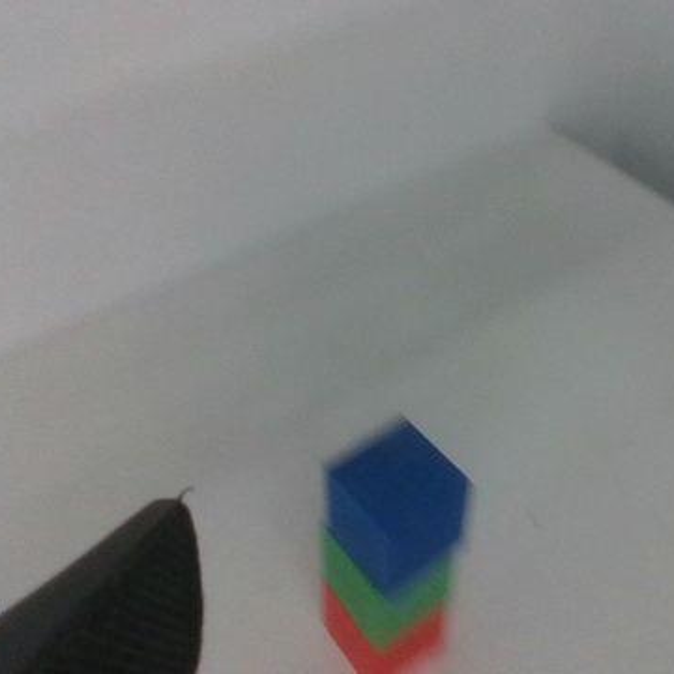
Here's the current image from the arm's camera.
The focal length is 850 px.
Please work out how wide the blue cube is. Reply in plain English.
Maybe 2.8 in.

Camera distance of the blue cube? Reply in plain English.
Roughly 15.5 in from the viewpoint.

